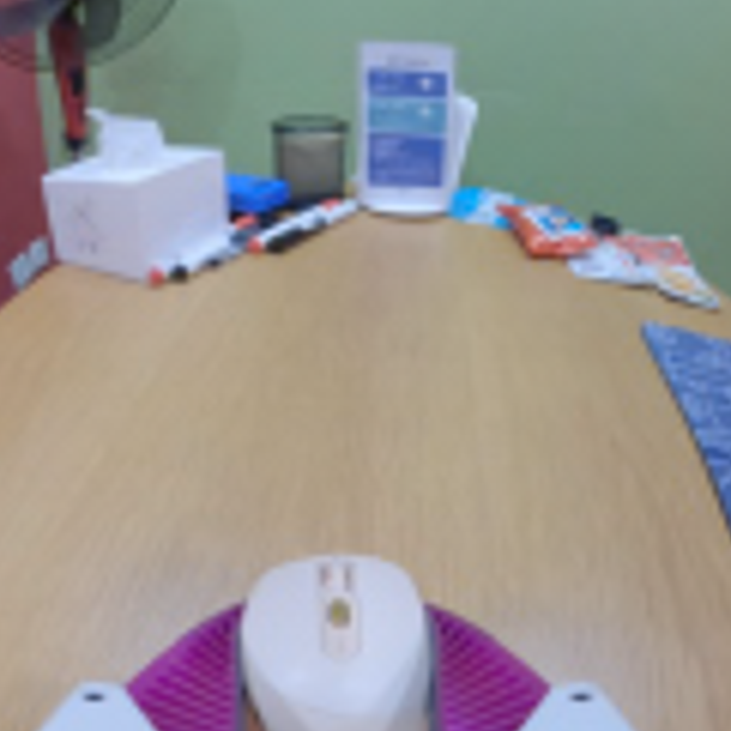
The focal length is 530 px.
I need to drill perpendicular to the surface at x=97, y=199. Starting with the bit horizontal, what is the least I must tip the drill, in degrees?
0
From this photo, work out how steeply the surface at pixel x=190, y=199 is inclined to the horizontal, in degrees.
87
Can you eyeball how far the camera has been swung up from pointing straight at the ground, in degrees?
54
